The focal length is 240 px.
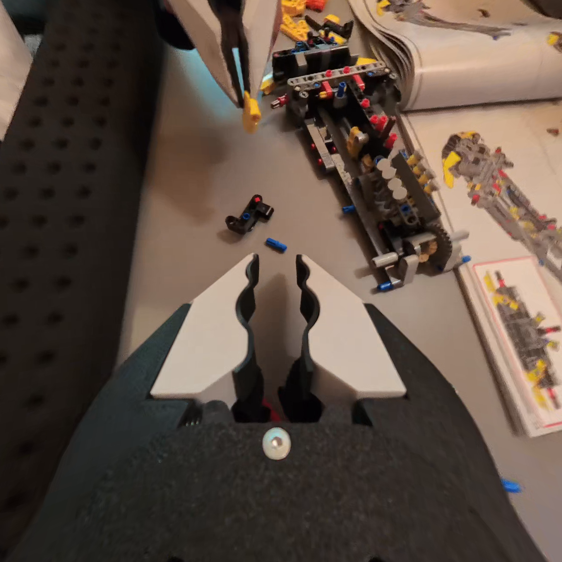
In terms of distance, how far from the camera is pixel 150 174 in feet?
0.63

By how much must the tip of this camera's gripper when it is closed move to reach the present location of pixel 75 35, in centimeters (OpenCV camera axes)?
(-18.0, -20.0, 5.5)

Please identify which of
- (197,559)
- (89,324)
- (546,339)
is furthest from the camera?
(546,339)

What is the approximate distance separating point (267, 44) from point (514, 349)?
0.23 meters

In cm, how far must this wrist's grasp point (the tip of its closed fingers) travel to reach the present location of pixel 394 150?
15.1

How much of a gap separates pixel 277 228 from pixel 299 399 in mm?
120

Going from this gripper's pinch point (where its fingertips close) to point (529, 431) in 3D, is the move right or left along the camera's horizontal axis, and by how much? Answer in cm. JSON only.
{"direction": "right", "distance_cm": 14.8}

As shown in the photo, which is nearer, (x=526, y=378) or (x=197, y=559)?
(x=197, y=559)

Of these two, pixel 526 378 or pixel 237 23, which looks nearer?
pixel 237 23

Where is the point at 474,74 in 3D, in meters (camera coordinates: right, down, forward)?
(0.162, -0.172, 0.197)

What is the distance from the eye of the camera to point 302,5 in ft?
0.83

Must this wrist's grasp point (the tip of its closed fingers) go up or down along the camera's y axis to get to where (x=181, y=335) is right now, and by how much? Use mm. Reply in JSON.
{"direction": "down", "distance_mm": 34}

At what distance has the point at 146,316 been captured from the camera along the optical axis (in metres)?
0.16

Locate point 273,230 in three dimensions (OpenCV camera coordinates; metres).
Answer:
(-0.006, -0.039, 0.181)

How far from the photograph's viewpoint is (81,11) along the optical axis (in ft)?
0.71

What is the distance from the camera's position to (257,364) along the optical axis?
0.501 ft

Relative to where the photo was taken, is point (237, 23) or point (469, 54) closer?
point (237, 23)

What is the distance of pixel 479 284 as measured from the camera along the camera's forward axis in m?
0.17

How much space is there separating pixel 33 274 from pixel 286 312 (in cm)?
15.8

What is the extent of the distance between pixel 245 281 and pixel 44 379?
125 mm

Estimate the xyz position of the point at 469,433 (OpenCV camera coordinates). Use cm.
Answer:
(4.3, 3.5, 5.4)

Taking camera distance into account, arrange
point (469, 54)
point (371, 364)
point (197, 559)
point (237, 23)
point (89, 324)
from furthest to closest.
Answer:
point (469, 54) > point (89, 324) > point (237, 23) > point (371, 364) > point (197, 559)

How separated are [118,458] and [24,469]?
12.3 cm

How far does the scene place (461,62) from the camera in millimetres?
194

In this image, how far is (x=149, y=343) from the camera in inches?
3.05

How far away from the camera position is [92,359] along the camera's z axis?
0.14 m

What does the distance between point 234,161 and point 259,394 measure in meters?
0.18
